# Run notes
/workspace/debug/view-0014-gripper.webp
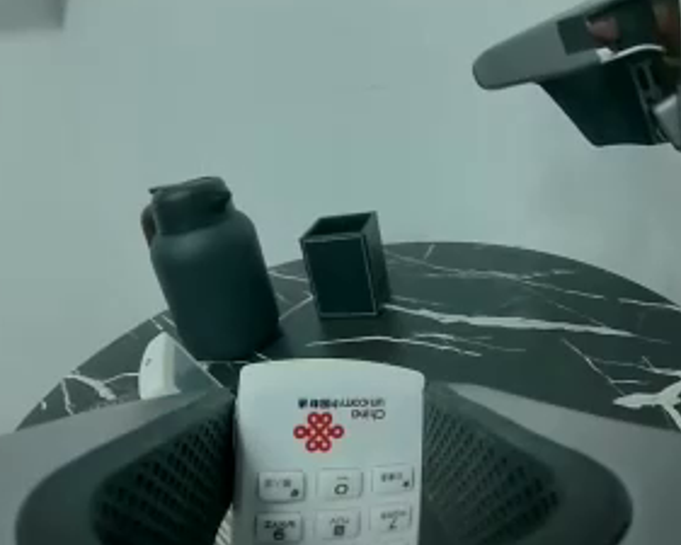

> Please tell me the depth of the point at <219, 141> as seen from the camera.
Approx. 844 millimeters.
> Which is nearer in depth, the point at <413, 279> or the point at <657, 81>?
The point at <657, 81>.
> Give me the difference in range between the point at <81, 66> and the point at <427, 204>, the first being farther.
Approx. 369 millimeters.
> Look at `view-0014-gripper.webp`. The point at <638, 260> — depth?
Approx. 506 millimeters.
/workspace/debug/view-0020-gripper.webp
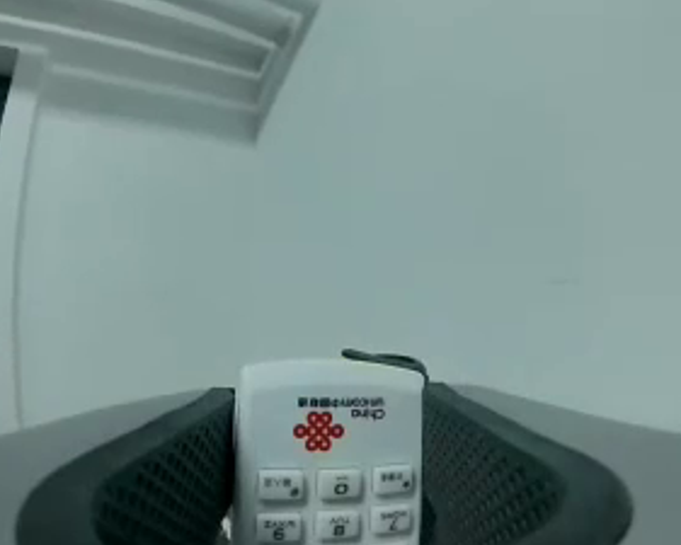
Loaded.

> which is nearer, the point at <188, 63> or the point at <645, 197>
The point at <645, 197>.
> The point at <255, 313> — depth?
Approx. 1499 millimeters.
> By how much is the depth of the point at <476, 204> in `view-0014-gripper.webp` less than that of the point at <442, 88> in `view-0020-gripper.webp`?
158 millimeters.
